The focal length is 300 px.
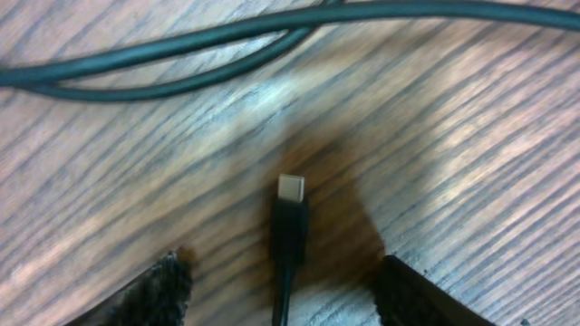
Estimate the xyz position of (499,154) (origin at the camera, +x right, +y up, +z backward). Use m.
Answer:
(0.069, 0.002, -0.095)

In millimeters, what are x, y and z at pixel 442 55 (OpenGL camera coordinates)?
(49, 34, -92)

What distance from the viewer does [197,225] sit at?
98 mm

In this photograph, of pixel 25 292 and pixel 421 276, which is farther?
pixel 25 292

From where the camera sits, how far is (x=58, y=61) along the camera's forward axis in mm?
92

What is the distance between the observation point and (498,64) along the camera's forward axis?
0.09 metres

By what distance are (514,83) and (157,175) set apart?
0.12m

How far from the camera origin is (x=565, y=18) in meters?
0.09

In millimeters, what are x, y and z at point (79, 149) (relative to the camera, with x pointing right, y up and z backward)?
(-68, 4, -96)

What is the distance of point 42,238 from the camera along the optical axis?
0.323 feet

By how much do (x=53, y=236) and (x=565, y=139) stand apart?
17.3 cm

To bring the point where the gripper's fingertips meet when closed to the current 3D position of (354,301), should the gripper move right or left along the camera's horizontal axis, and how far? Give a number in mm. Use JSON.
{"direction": "right", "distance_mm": 23}

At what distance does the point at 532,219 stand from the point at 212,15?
0.12 meters

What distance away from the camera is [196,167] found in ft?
0.32

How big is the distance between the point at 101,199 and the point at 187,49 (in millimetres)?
57

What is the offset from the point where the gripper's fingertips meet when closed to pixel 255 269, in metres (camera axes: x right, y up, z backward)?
(-0.011, -0.002, -0.004)

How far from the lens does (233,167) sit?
0.315 feet

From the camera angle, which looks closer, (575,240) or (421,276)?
(421,276)

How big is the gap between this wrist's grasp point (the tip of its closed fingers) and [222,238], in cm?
2.4

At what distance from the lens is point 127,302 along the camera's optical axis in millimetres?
62

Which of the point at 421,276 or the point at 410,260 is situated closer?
the point at 421,276

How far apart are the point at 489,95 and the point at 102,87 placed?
0.12 m

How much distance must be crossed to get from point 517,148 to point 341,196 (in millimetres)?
59

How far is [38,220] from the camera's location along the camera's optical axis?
98 millimetres
